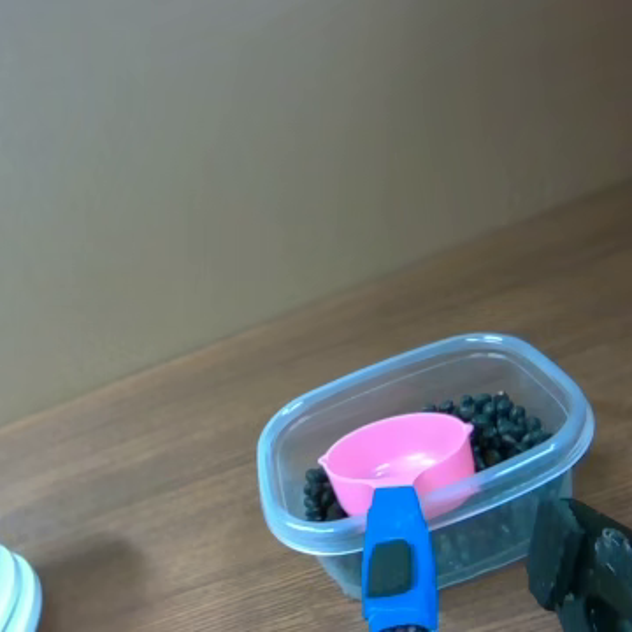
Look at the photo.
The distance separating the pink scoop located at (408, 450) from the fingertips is 213 mm.
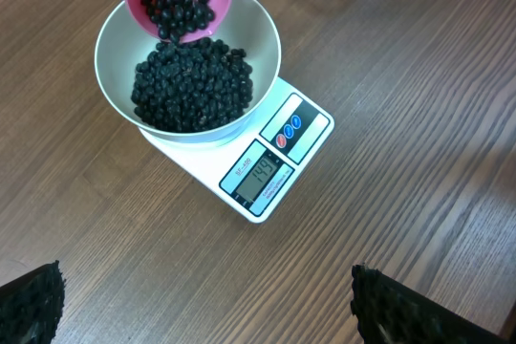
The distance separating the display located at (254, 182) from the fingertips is 241 mm.
